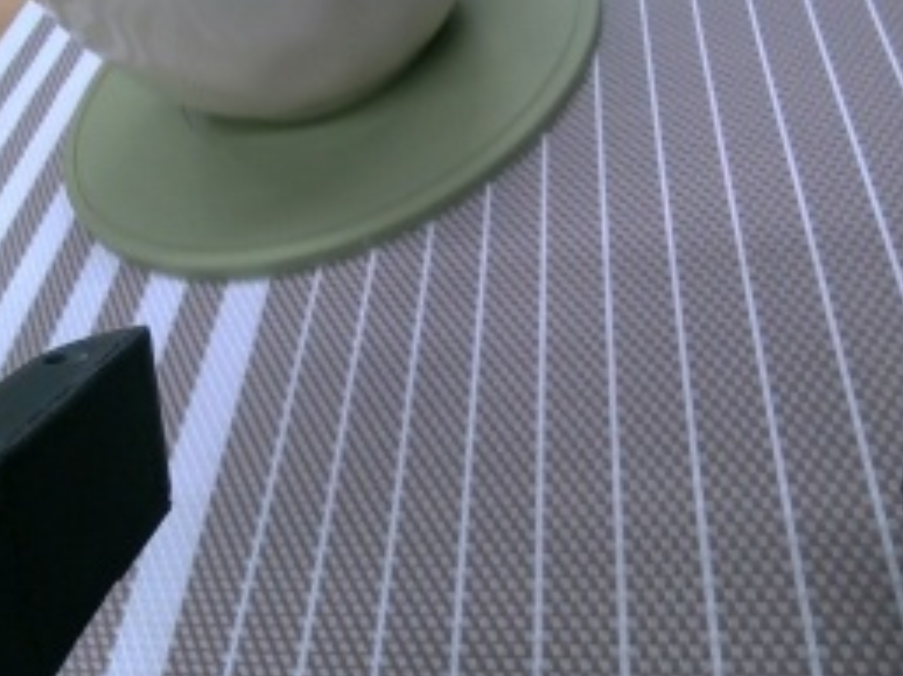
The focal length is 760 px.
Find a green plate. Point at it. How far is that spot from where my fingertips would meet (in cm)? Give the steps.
Where the fingertips would meet: at (531, 348), depth ~ 11.2 cm
Green plate: at (218, 197), depth ~ 19.0 cm
Ahead = object depth - fingertip depth = 19.0 - 11.2 = 7.8 cm
Right of the fingertips ~ -7.2 cm
Down from the fingertips ~ -3.3 cm
Distance = sqrt(ahead**2 + right**2 + down**2) = sqrt(7.8**2 + (-7.2)**2 + (-3.3)**2) = 11.1 cm
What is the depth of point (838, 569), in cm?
11.1
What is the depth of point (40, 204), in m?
0.219
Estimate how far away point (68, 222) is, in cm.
21.0
